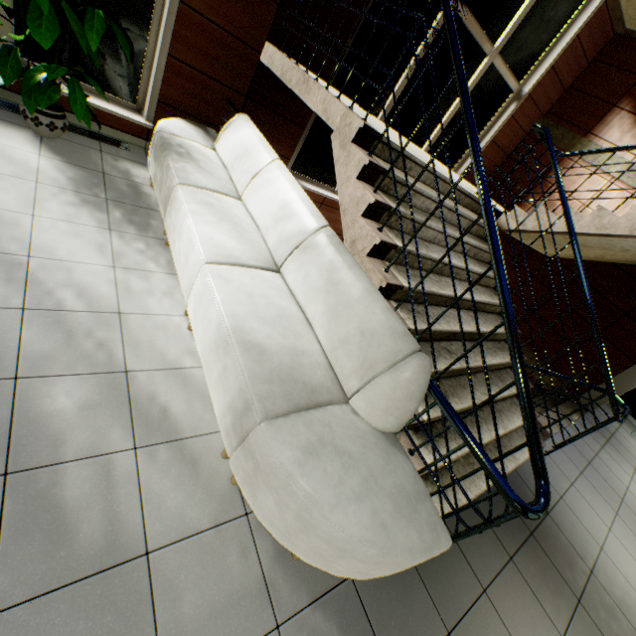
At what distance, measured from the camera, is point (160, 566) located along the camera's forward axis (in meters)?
1.44

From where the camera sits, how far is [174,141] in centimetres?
326

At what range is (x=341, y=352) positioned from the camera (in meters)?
1.98

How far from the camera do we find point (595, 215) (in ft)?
13.1

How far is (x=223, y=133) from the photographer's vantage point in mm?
3559

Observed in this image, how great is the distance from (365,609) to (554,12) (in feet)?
27.8

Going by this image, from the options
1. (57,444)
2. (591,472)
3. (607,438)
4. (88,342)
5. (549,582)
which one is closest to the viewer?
(57,444)

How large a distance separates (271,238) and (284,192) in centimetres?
43

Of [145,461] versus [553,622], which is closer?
[145,461]

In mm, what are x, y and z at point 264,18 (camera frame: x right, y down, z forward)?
(-620, -3493, 3707)

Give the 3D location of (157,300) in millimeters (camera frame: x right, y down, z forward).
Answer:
(-1264, -137, 2504)

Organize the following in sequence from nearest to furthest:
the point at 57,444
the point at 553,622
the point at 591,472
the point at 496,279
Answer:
1. the point at 57,444
2. the point at 496,279
3. the point at 553,622
4. the point at 591,472

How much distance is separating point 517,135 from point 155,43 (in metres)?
7.05

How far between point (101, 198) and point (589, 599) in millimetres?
5577

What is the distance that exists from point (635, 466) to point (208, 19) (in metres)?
8.86

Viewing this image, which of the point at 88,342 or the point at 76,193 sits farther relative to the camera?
the point at 76,193

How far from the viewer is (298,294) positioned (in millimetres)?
2322

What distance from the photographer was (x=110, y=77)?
12.0 feet

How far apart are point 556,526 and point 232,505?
10.8ft

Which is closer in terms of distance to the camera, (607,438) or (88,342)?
(88,342)

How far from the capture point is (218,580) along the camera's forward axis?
1.51 m

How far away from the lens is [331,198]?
5922mm

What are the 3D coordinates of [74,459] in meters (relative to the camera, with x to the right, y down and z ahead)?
(-1.19, 0.69, 1.55)
